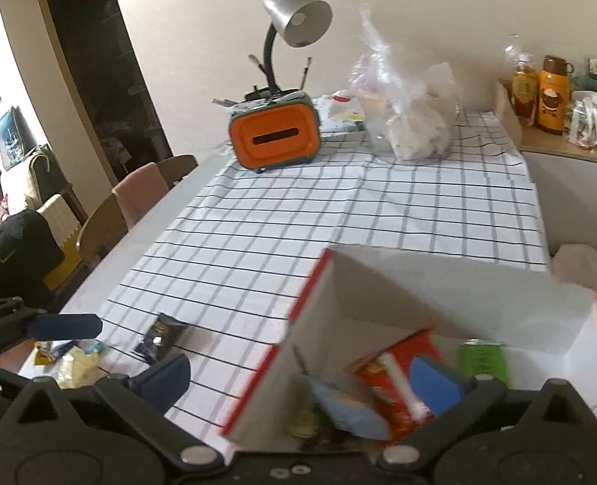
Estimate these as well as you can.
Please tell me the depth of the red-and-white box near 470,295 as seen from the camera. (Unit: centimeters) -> 29.7
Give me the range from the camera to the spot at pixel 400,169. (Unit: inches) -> 25.5
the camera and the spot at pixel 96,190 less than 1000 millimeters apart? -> No
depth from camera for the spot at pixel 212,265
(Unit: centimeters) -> 53.9
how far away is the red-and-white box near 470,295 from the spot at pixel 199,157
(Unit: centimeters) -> 128.4
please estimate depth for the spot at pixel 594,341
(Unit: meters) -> 0.201
